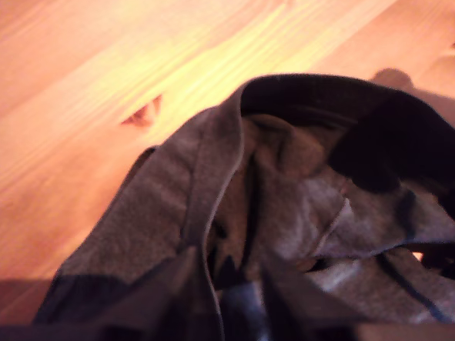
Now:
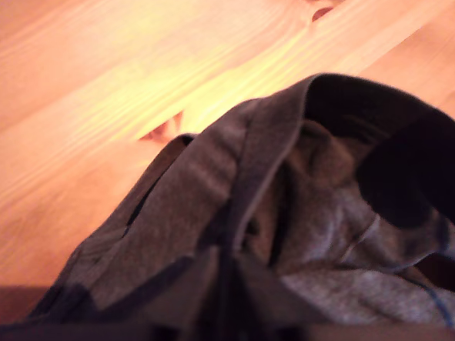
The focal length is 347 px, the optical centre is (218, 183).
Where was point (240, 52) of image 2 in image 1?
[217, 32]
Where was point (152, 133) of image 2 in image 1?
[133, 117]
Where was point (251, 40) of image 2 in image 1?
[228, 19]
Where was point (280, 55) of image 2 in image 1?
[258, 32]
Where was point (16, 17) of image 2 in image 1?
[3, 14]
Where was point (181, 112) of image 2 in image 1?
[160, 95]
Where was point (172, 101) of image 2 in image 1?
[151, 85]
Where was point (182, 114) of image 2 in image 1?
[161, 97]
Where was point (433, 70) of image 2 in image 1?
[418, 37]
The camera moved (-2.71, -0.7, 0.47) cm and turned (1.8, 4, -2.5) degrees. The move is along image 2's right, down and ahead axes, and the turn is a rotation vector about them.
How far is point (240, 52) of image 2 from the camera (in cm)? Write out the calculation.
In image 1: (217, 32)
Lens distortion: small
Corrected for the turn = (217, 32) rotated by (-1.8, -4, 2.5) degrees = (199, 44)
Parallax in x = 199 - 240 = -41 px
Pixels from centre = 199 - 218 = -19 px
Depth = (focal length · move right - pixels from centre · move ahead) / parallax = (347 · (-2.71) - (-19) · 0.47) / (-41) = (-940.37 - (-8.93)) / (-41) = -931.44 / (-41) = 22.7 cm
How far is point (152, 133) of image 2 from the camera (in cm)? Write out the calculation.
In image 1: (133, 117)
Lens distortion: small
Corrected for the turn = (133, 117) rotated by (-1.8, -4, 2.5) degrees = (110, 123)
Parallax in x = 110 - 152 = -42 px
Pixels from centre = 110 - 218 = -108 px
Depth = (focal length · move right - pixels from centre · move ahead) / parallax = (347 · (-2.71) - (-108) · 0.47) / (-42) = (-940.37 - (-50.76)) / (-42) = -889.61 / (-42) = 21.2 cm
